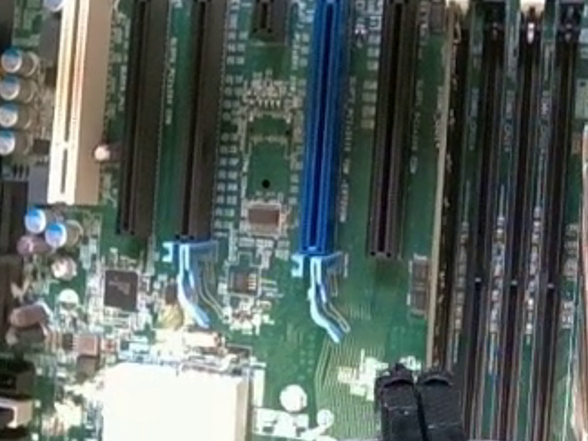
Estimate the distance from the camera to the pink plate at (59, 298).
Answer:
I don't see any pink plate in this image.
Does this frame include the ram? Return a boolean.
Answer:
True
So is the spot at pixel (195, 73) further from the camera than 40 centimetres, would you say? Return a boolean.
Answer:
False
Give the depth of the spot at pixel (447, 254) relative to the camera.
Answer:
20.7 centimetres from the camera.
